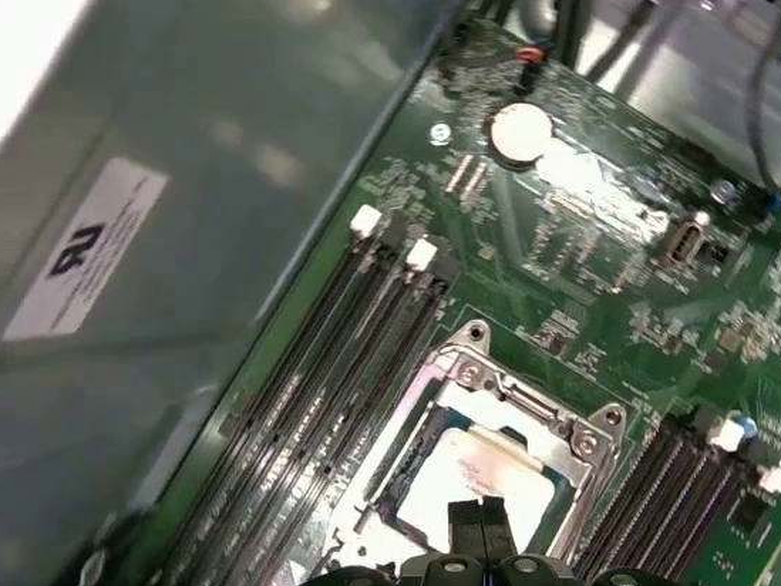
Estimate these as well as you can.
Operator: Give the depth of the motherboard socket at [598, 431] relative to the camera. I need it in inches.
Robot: Around 7.5 in.
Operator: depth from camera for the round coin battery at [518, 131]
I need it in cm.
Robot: The round coin battery at [518, 131] sits about 19.0 cm away.
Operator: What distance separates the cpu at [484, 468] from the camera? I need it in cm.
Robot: Depth: 18.7 cm.
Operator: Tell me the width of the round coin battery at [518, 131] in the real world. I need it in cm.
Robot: roughly 2.2 cm
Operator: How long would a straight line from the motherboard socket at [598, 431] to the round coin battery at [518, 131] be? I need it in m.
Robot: I'd say 0.105 m.
